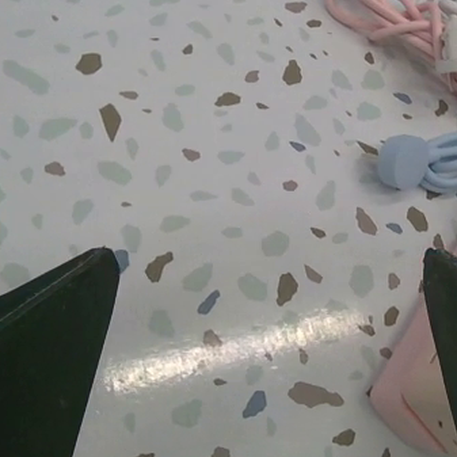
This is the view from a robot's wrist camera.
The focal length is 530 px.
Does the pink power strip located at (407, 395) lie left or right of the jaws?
right
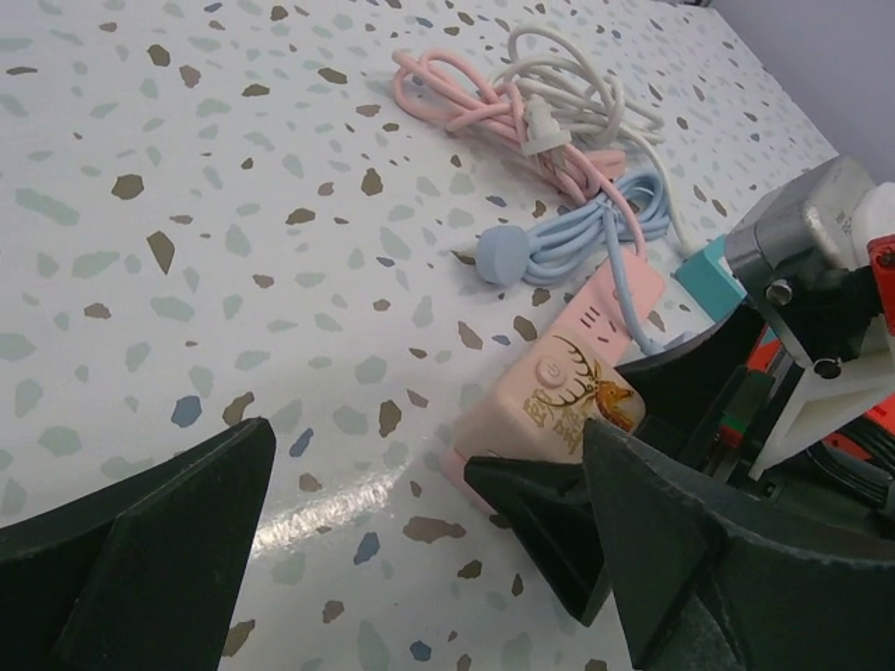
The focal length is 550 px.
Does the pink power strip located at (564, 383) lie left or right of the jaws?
right
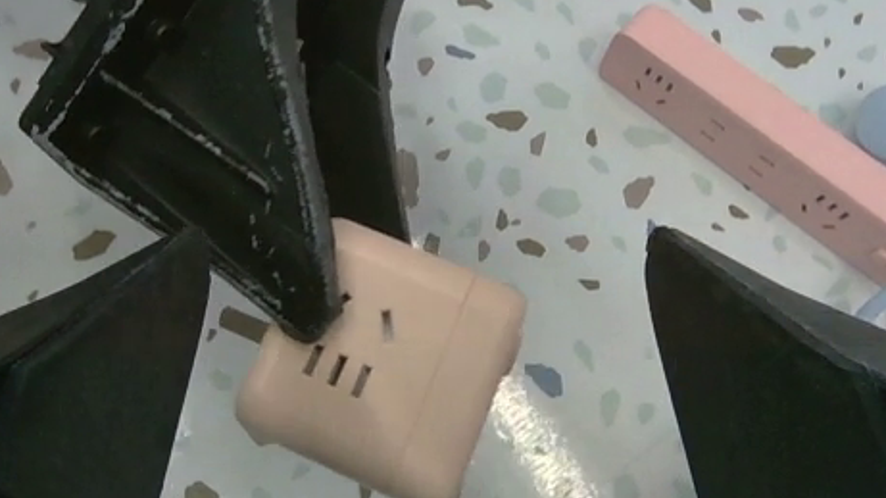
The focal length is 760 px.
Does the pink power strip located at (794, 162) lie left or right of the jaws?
right
